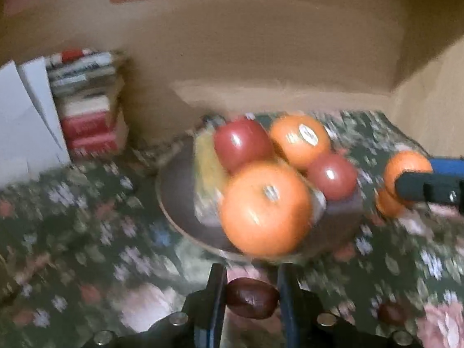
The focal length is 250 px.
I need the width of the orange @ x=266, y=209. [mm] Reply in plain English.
The orange @ x=266, y=209 is roughly 59 mm across.

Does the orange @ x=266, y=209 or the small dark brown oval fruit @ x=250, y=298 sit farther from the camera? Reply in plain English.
Depth comparison of the orange @ x=266, y=209 and the small dark brown oval fruit @ x=250, y=298: the farther is the orange.

